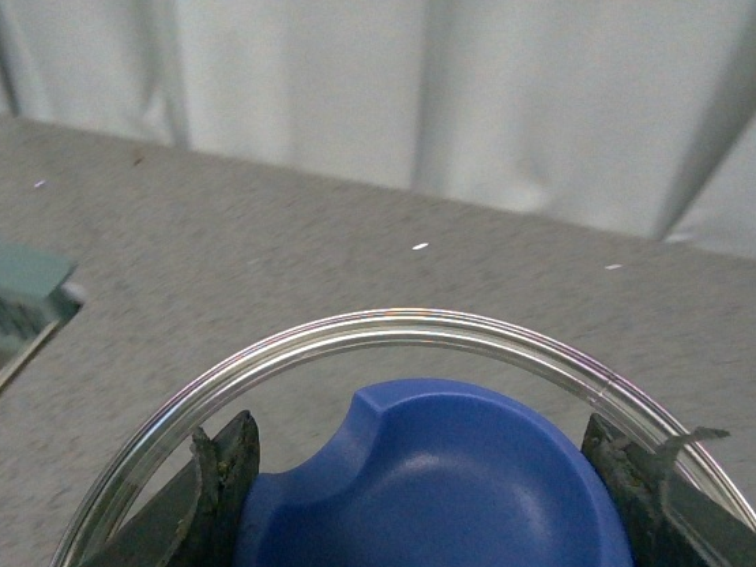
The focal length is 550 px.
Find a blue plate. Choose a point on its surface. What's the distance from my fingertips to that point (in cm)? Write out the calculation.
Where the fingertips would meet: pixel (420, 433), depth ≈ 10.2 cm
Blue plate: pixel (450, 524), depth ≈ 8.7 cm
Forward = object depth - fingertip depth = 8.7 - 10.2 = -1.5 cm
Right of the fingertips ≈ 0.3 cm
Down from the fingertips ≈ 1.2 cm
Total distance = sqrt(forward^2 + right^2 + down^2) = sqrt((-1.5)^2 + 0.3^2 + 1.2^2) = 1.9 cm
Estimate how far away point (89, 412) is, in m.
0.293
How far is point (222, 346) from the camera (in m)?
0.324
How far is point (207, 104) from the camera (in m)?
0.436
